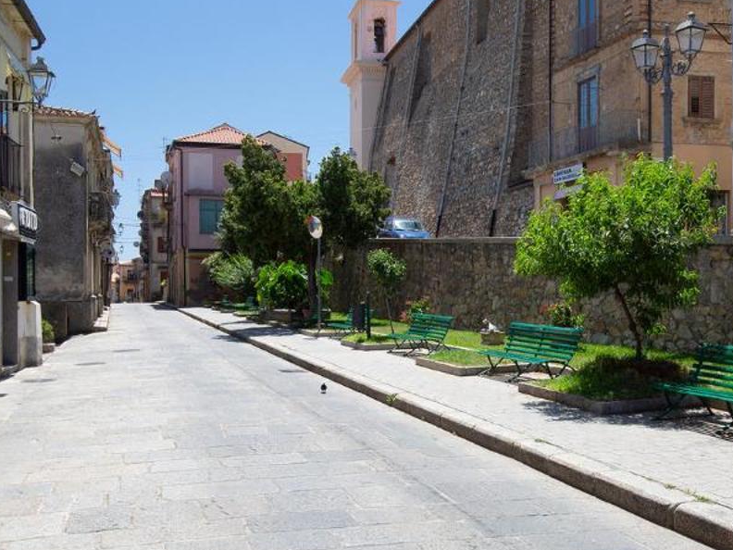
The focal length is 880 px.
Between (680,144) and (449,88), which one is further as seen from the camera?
(449,88)

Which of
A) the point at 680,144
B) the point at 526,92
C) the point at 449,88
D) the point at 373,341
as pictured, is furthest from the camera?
the point at 449,88

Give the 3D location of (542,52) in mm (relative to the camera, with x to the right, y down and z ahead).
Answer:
(6918, -8642, 34323)

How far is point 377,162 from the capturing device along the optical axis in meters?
56.0

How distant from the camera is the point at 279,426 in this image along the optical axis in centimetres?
991

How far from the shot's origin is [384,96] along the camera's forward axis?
57.3 metres

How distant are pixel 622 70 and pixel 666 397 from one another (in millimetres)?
19255

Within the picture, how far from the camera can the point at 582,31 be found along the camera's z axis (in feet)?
96.6

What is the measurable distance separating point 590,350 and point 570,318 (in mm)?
1457

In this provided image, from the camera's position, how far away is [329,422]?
10253 millimetres

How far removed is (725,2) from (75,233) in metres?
21.6

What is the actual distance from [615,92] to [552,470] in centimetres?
2206

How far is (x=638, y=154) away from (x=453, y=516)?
823 inches

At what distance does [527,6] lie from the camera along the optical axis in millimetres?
35931

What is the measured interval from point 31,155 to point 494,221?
19.5 meters

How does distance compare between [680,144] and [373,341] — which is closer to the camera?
[373,341]

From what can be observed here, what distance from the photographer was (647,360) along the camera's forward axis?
421 inches

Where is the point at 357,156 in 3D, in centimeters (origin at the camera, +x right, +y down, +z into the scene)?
(-51, -805, 6055)

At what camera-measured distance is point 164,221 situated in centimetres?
7430

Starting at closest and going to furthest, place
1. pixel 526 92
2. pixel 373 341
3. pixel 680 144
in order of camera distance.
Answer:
pixel 373 341 → pixel 680 144 → pixel 526 92

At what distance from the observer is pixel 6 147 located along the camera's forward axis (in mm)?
17315

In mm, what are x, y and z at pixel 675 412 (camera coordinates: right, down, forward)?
(3375, 1502, 9451)
